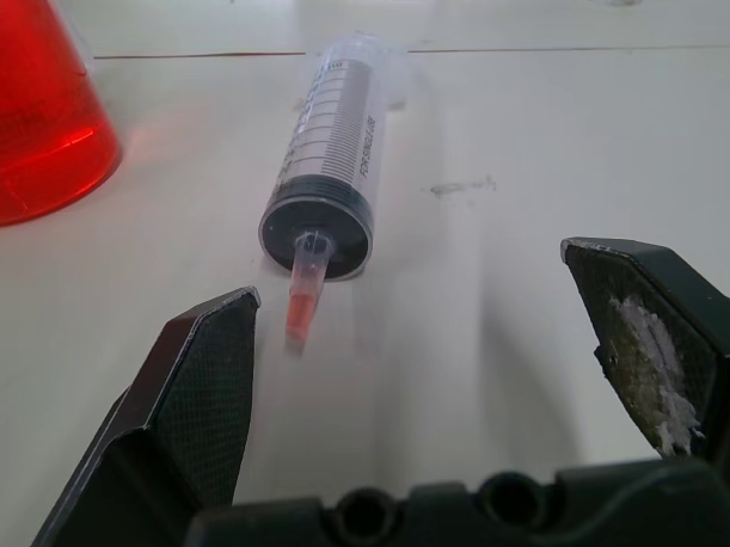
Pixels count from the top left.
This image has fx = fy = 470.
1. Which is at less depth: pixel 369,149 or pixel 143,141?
pixel 369,149
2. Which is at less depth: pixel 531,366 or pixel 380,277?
pixel 531,366
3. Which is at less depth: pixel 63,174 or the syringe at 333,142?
syringe at 333,142
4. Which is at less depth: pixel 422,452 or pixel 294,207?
pixel 422,452
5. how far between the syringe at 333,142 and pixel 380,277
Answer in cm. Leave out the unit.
4.7
